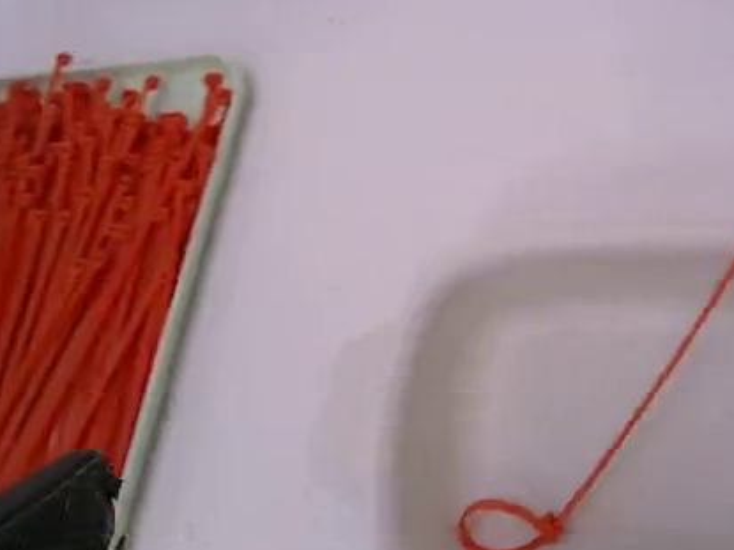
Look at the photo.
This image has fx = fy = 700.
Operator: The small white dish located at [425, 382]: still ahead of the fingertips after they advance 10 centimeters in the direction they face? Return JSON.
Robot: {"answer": true}
